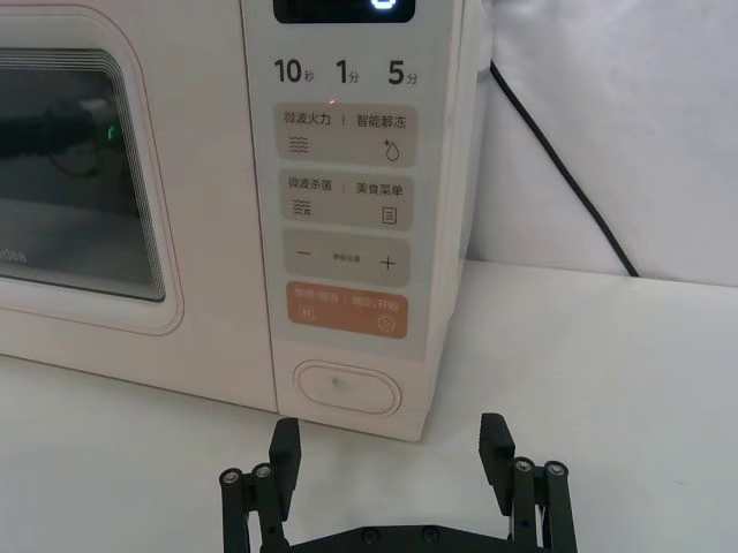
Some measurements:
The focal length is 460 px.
### Work out how long the button @ (352, 388) is. I need it in metres. No need to be exact.
It measures roughly 0.06 meters.

